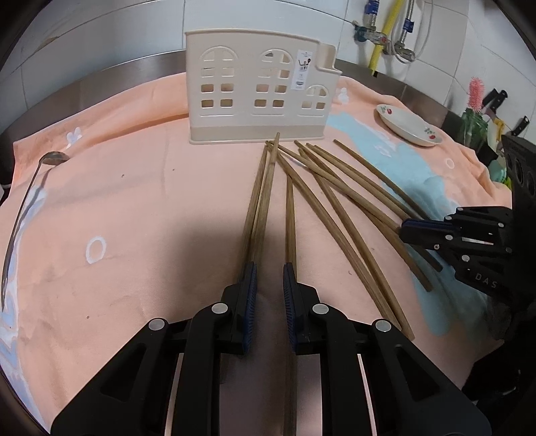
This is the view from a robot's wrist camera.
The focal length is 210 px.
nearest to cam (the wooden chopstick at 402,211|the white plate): the wooden chopstick
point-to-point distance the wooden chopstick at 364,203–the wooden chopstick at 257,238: 4.6 inches
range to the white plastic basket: 7.6 inches
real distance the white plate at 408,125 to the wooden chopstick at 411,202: 14.1 inches
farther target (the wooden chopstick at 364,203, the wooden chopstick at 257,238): the wooden chopstick at 364,203
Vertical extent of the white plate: 1.4 inches
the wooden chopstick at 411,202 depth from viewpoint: 8.4 inches
